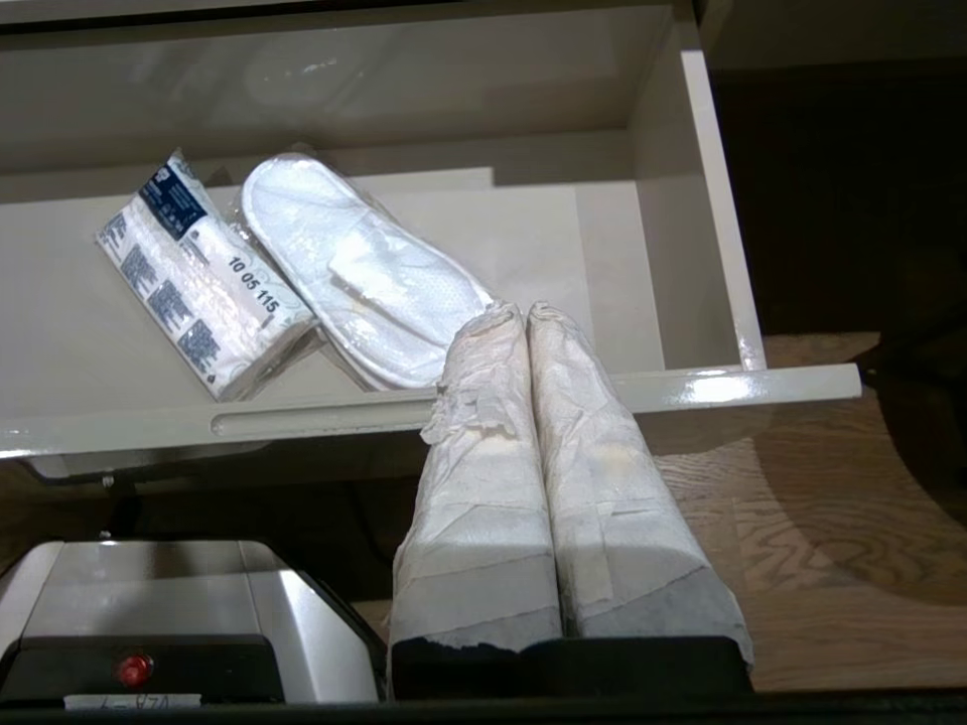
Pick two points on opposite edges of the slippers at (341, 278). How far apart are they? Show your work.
Actual size ≈ 9.8 cm
Opposite edges: (315, 314), (389, 214)
Size in pixels = √((389 − 315)² + (314 − 214)²) = 124 px
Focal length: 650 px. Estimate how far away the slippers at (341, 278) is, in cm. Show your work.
Distance from the camera = focal length × actual size ÷ size in pixels = 650 × 9.8 ÷ 124 = 51.4 cm
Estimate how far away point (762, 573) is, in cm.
88.3
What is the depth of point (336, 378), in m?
0.532
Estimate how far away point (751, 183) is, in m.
1.011
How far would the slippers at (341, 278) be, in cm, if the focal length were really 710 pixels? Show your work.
Distance from the camera = focal length × actual size ÷ size in pixels = 710 × 9.8 ÷ 124 = 56.1 cm
